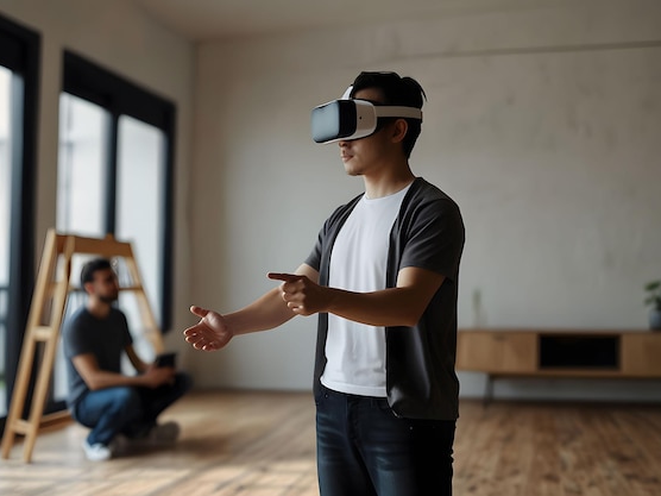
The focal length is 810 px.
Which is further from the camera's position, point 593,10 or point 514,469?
point 593,10

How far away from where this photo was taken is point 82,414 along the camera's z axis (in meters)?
3.92

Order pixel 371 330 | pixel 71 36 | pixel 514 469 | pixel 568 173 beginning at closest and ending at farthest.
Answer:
pixel 371 330
pixel 514 469
pixel 71 36
pixel 568 173

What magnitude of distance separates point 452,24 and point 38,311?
3721 millimetres

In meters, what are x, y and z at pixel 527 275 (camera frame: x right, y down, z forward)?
(1.44, 0.20, 5.87)

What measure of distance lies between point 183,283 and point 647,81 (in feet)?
12.5

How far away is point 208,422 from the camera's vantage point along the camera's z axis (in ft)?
15.9

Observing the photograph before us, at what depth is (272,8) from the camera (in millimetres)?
5821

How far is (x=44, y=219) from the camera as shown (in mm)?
4650

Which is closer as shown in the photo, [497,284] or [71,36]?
[71,36]

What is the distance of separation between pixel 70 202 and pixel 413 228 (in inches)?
178

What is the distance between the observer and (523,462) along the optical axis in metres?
3.80

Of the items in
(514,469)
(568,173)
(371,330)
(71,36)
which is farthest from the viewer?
(568,173)

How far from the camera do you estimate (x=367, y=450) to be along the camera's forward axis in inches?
53.6

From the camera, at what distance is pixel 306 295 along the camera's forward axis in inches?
45.4

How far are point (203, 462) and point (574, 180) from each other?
3481mm

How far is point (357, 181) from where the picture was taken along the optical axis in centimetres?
614

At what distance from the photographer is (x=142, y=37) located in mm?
5835

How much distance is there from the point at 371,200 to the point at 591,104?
482 cm

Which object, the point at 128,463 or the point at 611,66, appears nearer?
the point at 128,463

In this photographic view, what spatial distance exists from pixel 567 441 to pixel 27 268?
3.10 metres

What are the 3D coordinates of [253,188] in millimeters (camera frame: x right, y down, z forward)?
(-611, -474, 6436)

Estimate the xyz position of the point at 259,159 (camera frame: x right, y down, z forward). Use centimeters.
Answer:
(-56, -70, 642)
